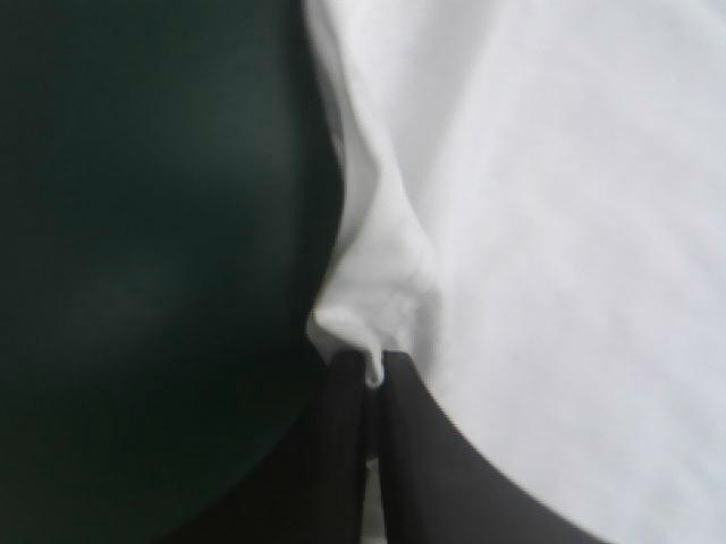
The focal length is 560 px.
what depth is the surface at <336, 207> at
(in inches) Number only.
Answer: 5.2
what depth is the surface at <539, 238> at
(in inches) Number only.
Answer: 5.8
what depth is the surface at <294, 184> at
(in inches) Number only.
Answer: 5.1
